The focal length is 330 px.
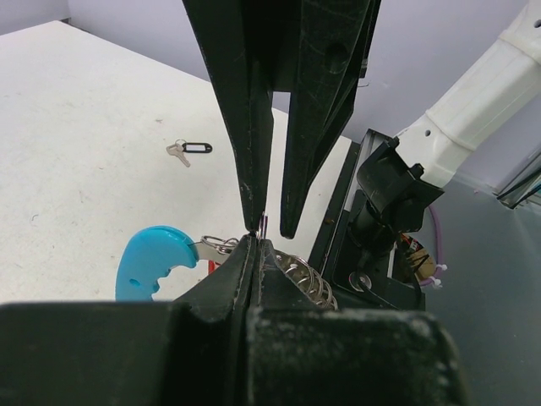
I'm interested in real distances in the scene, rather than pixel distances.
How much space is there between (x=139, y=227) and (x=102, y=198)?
0.067 m

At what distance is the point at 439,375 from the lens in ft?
0.097

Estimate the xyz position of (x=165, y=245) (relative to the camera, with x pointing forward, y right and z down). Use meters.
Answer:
(0.169, -0.053, 0.020)

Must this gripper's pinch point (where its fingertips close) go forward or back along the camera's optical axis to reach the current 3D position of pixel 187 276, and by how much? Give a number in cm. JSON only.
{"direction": "forward", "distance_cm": 23.0}

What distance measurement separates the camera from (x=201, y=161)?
20.39 inches

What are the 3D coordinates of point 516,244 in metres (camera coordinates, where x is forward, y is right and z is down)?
(0.551, 0.415, 0.064)

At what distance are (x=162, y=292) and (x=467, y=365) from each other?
356 millimetres

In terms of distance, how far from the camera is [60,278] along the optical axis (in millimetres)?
344

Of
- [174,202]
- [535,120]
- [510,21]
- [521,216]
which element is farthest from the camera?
[521,216]

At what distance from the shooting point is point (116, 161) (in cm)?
47.7

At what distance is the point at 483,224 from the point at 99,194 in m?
0.612

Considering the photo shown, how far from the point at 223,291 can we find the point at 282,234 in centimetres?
6.9

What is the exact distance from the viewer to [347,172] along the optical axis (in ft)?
1.930

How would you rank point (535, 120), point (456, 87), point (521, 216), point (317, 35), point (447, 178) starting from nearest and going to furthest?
point (317, 35) < point (456, 87) < point (447, 178) < point (535, 120) < point (521, 216)

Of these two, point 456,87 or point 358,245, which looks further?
point 358,245

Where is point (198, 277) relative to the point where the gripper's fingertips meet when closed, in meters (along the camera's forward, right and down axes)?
(0.232, -0.076, 0.064)

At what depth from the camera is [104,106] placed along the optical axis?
1.828 ft

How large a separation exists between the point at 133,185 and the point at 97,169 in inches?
2.26

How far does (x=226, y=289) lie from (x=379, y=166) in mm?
330

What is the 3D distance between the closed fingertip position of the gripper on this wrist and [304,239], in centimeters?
31.4

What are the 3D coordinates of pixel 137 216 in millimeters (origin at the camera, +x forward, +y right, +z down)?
(420, -167, 12)

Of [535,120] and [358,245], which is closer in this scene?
[358,245]

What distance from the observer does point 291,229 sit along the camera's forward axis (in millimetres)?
148

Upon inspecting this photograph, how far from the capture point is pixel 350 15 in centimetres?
9.9

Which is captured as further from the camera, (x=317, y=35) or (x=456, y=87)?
(x=456, y=87)

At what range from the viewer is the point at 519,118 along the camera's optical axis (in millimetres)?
567

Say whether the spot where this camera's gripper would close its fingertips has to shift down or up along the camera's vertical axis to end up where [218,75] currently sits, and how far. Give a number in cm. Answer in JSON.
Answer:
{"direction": "up", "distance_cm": 6.5}
